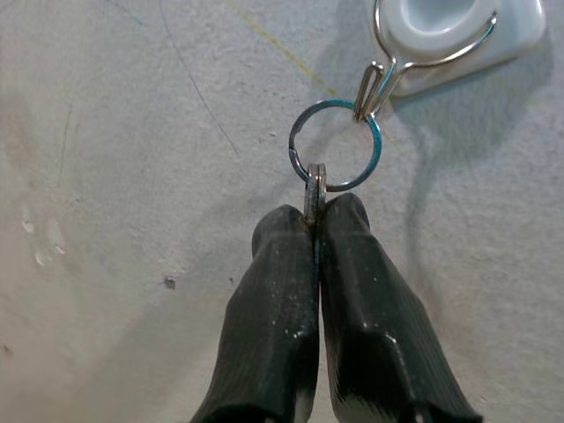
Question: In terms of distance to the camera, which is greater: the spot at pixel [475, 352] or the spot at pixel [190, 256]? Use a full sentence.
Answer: Looking at the spot at pixel [475, 352] and the spot at pixel [190, 256], the one further back is the spot at pixel [190, 256].

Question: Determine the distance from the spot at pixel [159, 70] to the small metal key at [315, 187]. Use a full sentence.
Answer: From the spot at pixel [159, 70] to the small metal key at [315, 187] it is 0.099m.

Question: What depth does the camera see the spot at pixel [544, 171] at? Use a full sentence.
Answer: From the lens, the spot at pixel [544, 171] is about 0.100m away.

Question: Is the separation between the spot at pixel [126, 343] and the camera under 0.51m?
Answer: Yes

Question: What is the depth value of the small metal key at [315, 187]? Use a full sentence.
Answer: Seen from the camera, the small metal key at [315, 187] lies at a depth of 0.116m.

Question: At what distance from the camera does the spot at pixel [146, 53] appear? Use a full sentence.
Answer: Relative to the camera, the spot at pixel [146, 53] sits at a depth of 0.164m.

